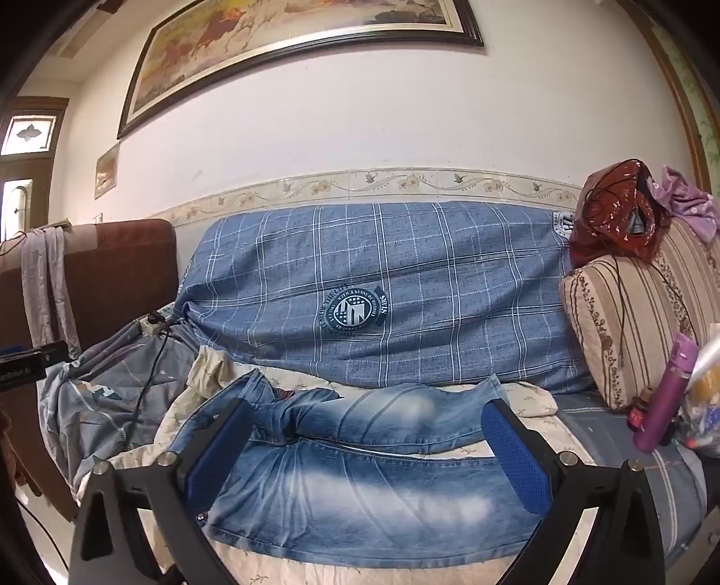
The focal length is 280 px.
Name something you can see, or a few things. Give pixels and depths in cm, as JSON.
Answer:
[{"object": "jeans", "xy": [360, 455], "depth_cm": 39.3}]

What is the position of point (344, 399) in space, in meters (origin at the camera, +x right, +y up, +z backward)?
(-0.036, -0.141, -0.460)

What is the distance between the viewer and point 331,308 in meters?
0.63

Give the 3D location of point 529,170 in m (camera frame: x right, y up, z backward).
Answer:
(0.592, 0.529, -0.763)

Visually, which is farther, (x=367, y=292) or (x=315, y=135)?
(x=315, y=135)

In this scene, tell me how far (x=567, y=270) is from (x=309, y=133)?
0.94m

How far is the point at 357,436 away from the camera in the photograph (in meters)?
0.41

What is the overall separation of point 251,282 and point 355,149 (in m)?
0.57

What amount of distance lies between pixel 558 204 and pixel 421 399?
0.89 meters

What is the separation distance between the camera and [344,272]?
0.65 metres

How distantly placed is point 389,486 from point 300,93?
1.21m

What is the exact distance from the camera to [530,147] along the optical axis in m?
0.74

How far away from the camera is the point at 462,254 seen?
60.8cm

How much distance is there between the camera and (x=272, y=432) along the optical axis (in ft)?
1.37

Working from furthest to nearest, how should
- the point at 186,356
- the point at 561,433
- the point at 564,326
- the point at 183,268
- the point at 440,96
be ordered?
1. the point at 183,268
2. the point at 440,96
3. the point at 186,356
4. the point at 564,326
5. the point at 561,433

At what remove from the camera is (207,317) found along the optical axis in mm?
642

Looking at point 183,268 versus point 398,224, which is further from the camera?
point 183,268

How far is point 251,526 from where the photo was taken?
0.819ft
